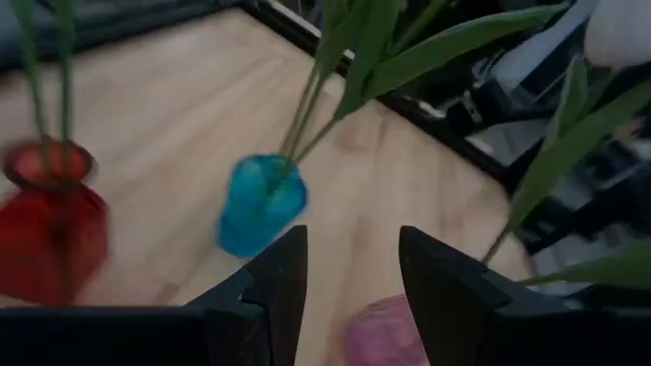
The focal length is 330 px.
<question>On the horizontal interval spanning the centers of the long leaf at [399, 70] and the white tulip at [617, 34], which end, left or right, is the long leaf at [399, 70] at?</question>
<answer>left</answer>
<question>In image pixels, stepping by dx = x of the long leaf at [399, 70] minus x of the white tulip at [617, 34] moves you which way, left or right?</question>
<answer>left</answer>
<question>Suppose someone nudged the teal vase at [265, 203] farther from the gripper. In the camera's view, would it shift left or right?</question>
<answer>left</answer>
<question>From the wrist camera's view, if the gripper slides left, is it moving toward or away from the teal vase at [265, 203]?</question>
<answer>toward</answer>
